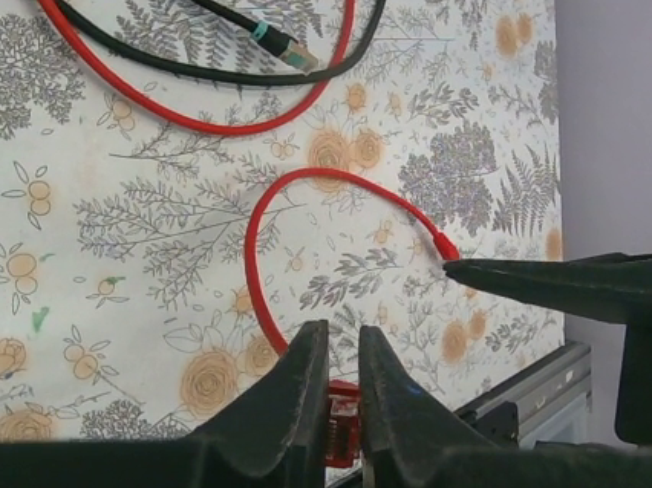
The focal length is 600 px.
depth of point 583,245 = 0.720 m
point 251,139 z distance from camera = 0.380 m
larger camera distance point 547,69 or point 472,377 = point 547,69
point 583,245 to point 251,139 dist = 0.501 m
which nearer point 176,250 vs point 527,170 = point 176,250
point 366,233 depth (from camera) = 0.456 m
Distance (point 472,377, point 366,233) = 0.206 m
